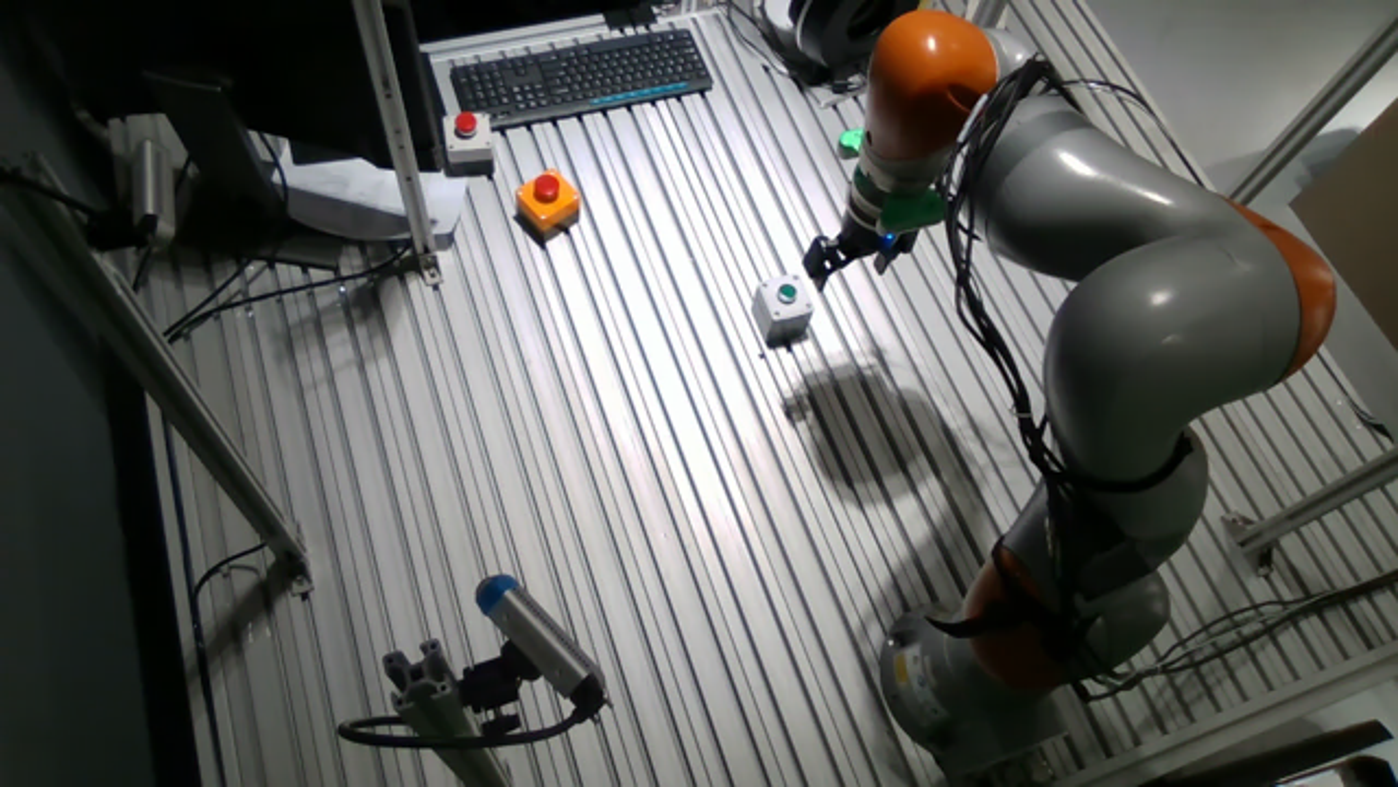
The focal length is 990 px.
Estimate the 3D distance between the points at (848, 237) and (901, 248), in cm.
11.4
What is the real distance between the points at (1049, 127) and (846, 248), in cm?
41.6
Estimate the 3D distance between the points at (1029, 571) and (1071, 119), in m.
0.41
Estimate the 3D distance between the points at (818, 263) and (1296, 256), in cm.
60.3
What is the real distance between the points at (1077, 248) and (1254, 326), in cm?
17.1
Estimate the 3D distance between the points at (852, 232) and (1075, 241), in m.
0.41
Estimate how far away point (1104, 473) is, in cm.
79.3
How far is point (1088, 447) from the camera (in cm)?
77.4
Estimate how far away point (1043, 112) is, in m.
0.86
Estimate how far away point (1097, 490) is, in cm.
81.9
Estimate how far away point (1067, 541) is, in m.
0.88
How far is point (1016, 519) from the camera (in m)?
0.95
